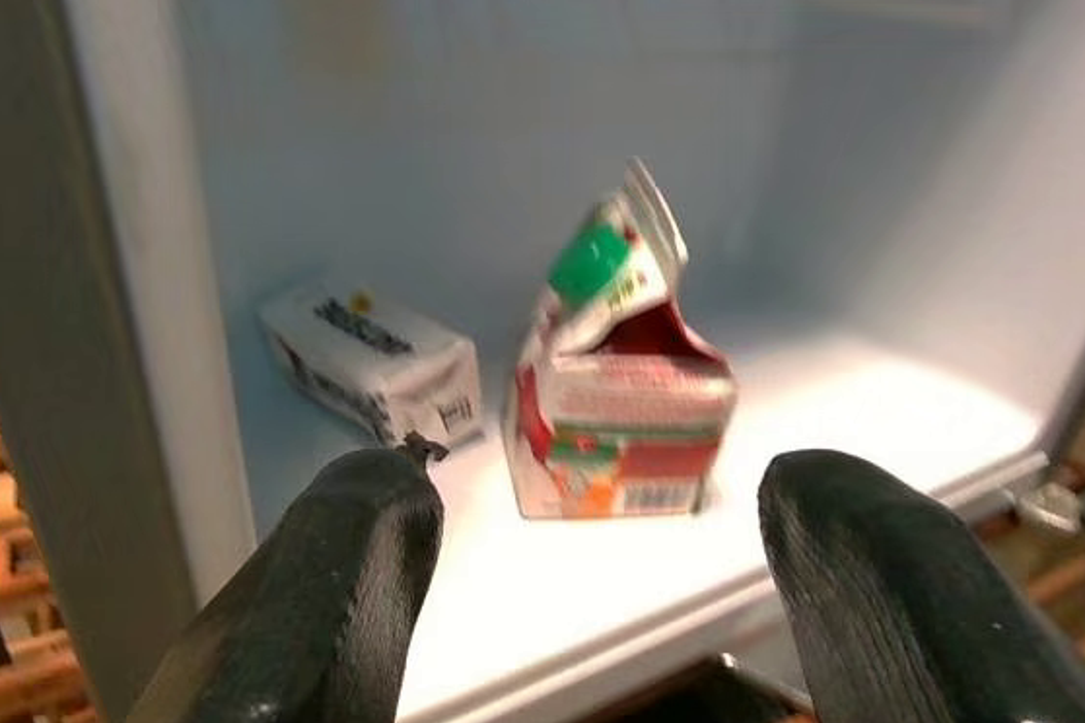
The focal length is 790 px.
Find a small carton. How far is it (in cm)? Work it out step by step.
Location: (623, 399)
Endpoints: (583, 516), (676, 227)
Size in the image = sqrt((676 - 583)^2 + (516 - 227)^2) = 304 px
Physical size ≈ 10.8 cm
Distance from the camera = focal length * physical size / size in the image = 790 * 10.8 / 304 = 28.1 cm
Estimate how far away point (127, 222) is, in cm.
11.8
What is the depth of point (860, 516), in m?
0.078
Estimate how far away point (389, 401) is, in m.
0.284
